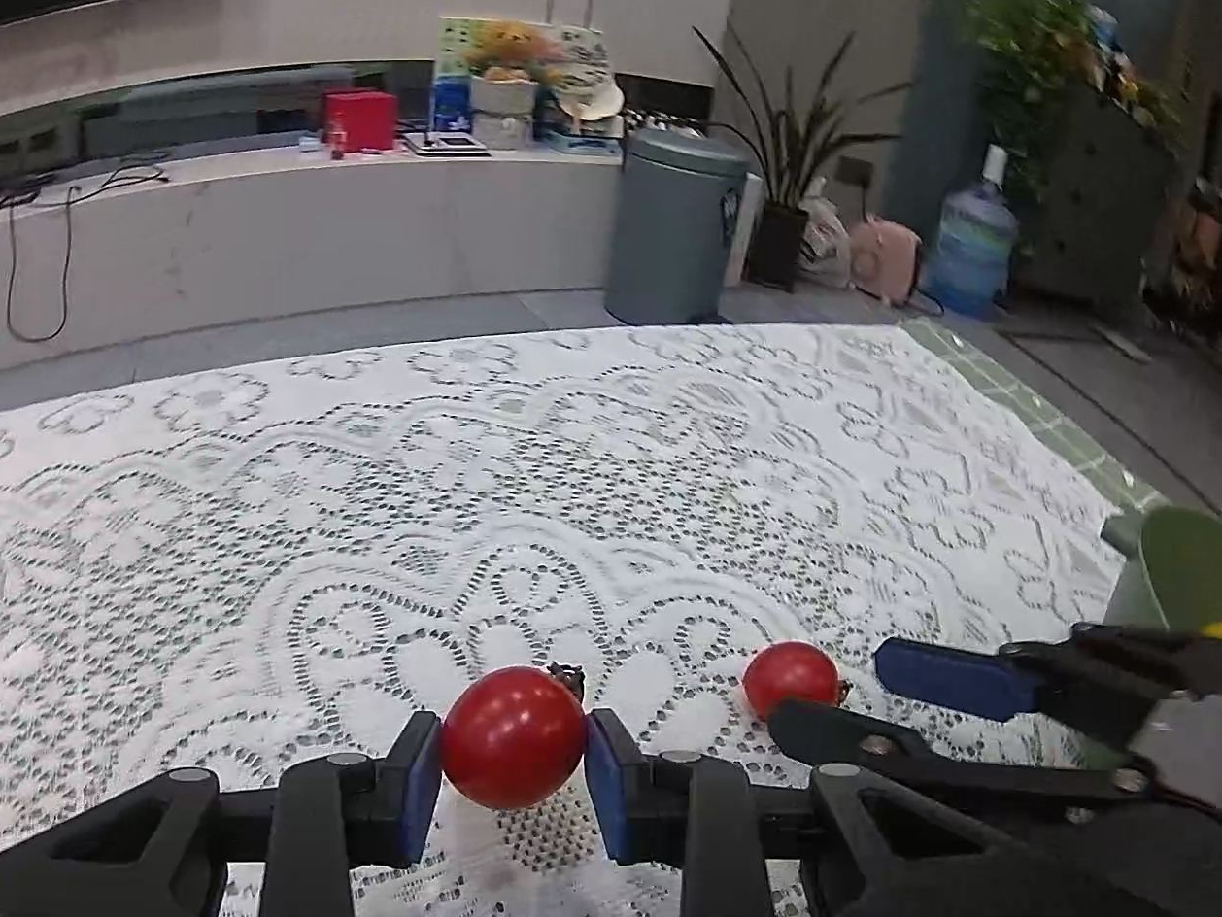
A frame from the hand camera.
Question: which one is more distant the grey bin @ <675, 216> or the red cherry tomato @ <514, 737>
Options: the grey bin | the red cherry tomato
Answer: the grey bin

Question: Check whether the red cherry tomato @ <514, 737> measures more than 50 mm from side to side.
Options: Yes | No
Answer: No

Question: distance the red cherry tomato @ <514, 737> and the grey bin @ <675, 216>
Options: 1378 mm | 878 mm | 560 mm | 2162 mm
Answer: 1378 mm

